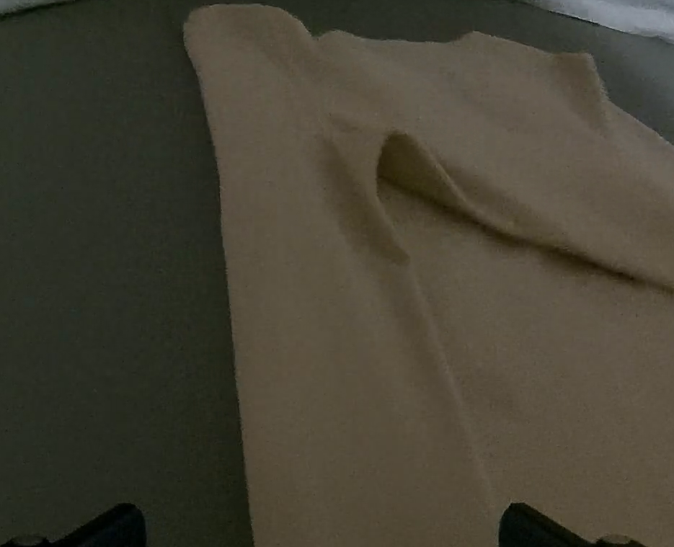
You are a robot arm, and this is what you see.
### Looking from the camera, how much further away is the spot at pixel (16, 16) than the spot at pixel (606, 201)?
The gap is 9.3 centimetres.

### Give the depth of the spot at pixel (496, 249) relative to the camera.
Looks like 25.9 centimetres.

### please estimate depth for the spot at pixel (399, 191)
Close to 27.5 centimetres.

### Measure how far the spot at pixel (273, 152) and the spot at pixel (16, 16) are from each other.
Roughly 32.6 centimetres.

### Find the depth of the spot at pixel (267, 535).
Maybe 17.1 centimetres.

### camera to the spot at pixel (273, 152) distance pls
27.5 centimetres.

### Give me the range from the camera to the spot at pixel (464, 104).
About 32.7 centimetres.

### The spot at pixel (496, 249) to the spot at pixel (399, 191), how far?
Just about 5.7 centimetres.

